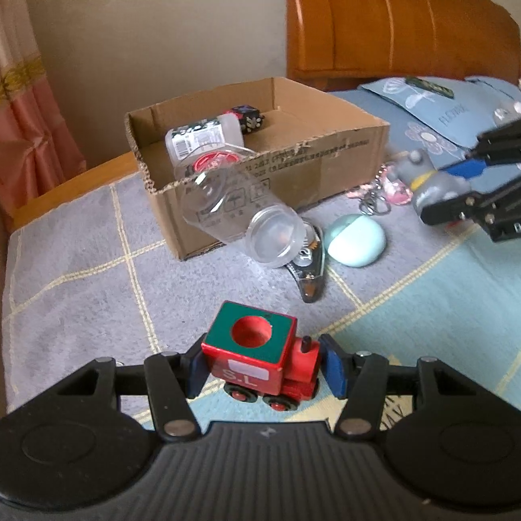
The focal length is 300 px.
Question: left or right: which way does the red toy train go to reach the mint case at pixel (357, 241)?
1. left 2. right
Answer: 2. right

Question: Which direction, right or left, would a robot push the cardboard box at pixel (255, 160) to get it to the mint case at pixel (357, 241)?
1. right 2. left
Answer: 1. right

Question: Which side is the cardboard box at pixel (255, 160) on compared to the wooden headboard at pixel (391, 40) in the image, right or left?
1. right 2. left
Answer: 2. left

